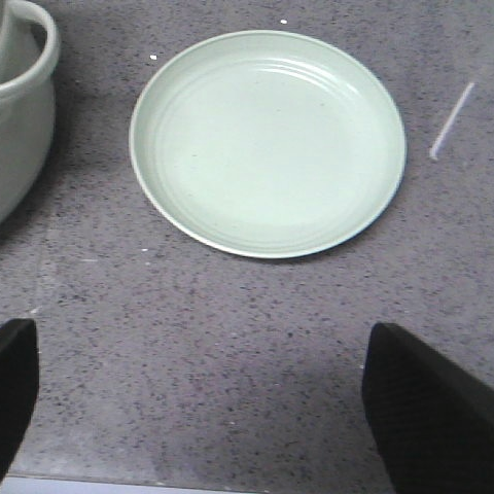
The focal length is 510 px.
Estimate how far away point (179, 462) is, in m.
0.30
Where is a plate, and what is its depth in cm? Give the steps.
Location: (267, 141)
Opposite edges: (130, 144), (404, 144)
Apparent size = 404 - 130 = 274 px
Physical size ≈ 19.4 cm
Distance = focal length × physical size / apparent size = 510 × 19.4 / 274 = 36.1 cm
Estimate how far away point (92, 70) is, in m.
0.44
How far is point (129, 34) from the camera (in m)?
0.45
